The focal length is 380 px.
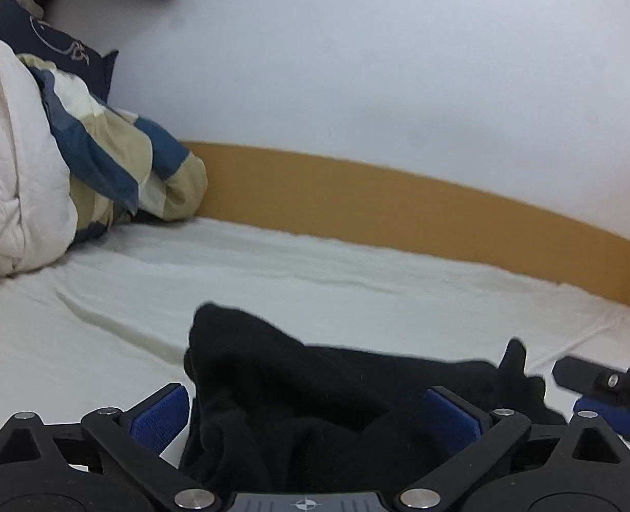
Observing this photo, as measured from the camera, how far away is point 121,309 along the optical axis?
0.41 meters

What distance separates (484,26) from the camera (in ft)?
3.04

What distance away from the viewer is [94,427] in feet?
0.25

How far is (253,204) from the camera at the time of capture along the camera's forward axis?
3.385 ft

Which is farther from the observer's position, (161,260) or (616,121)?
(616,121)

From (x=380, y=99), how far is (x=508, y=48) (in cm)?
45.3

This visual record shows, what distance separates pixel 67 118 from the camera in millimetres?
514

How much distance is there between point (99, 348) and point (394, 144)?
916 millimetres

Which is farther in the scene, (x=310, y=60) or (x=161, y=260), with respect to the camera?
(x=310, y=60)

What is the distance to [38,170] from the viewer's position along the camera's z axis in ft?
1.43

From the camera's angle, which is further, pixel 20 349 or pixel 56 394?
pixel 20 349

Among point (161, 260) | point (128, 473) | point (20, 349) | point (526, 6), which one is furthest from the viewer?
point (526, 6)

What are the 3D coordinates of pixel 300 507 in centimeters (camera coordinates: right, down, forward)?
(-0.2, 4.2, 5.4)

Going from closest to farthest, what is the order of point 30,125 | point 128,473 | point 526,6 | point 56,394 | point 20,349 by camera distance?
point 128,473 → point 56,394 → point 20,349 → point 30,125 → point 526,6

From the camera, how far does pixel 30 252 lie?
17.20 inches

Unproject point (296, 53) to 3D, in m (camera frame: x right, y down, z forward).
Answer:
(-0.051, -0.580, 0.990)

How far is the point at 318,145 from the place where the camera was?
1.04 m

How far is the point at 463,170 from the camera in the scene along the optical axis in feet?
3.35

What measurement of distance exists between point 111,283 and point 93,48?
3.373 feet

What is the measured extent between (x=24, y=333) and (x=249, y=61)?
3.128 feet

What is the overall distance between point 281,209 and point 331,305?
53.9 centimetres

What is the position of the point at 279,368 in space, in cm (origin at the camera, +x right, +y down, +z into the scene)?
(-1.4, 4.5, 14.8)

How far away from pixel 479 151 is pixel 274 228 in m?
0.63
